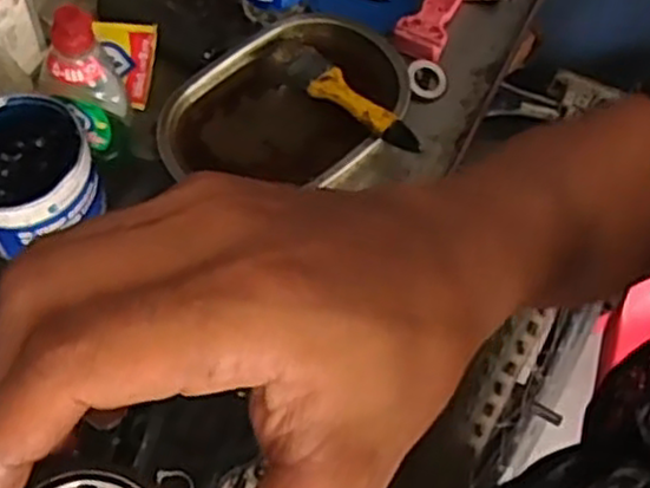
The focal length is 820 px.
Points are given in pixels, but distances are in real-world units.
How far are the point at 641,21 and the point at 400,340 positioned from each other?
1.115m

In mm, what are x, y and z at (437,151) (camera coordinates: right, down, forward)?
(93, -78, 704)

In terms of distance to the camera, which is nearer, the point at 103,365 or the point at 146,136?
the point at 103,365

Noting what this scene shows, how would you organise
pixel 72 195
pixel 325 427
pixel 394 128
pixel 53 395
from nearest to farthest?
pixel 53 395 → pixel 325 427 → pixel 72 195 → pixel 394 128

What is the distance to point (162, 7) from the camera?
0.749m

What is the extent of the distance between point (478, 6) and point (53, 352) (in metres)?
0.681

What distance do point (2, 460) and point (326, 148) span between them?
1.718 ft

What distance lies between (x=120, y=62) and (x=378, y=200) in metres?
0.536

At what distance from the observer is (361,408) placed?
20.6cm

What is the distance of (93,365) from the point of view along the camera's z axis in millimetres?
178

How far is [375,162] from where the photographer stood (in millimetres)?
682

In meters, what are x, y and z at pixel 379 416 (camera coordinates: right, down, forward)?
(0.013, 0.042, 0.210)

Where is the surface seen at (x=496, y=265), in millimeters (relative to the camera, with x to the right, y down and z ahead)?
(50, 6, 255)

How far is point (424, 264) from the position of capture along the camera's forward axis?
0.747ft

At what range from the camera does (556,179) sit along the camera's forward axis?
0.329m

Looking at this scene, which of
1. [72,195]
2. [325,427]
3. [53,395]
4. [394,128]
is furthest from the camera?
[394,128]

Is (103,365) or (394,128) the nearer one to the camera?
(103,365)

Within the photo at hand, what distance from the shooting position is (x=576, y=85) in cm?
140.4

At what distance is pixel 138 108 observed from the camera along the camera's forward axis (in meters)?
0.725

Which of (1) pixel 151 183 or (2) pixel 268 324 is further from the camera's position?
(1) pixel 151 183

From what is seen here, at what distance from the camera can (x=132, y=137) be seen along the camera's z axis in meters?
0.695

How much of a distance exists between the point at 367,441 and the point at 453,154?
0.519 m
